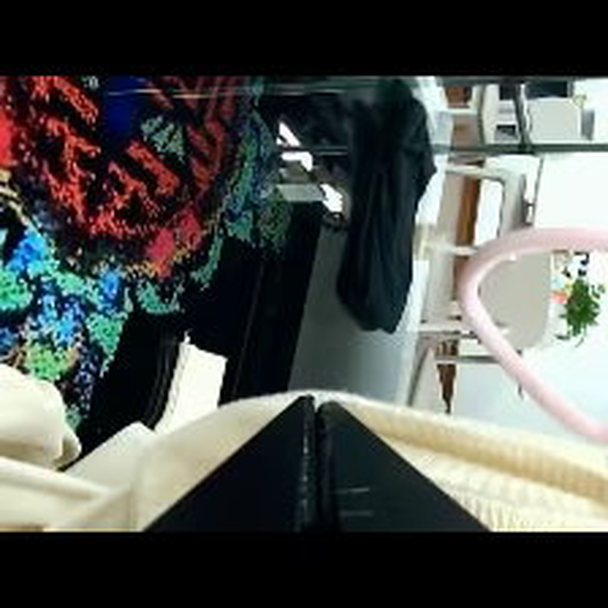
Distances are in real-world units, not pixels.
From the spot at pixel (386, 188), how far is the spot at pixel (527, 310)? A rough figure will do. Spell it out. Two thousand one hundred sixteen millimetres.
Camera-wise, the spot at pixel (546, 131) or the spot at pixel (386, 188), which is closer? The spot at pixel (386, 188).
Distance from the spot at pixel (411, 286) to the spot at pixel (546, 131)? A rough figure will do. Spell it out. Two thousand nine hundred thirteen millimetres.
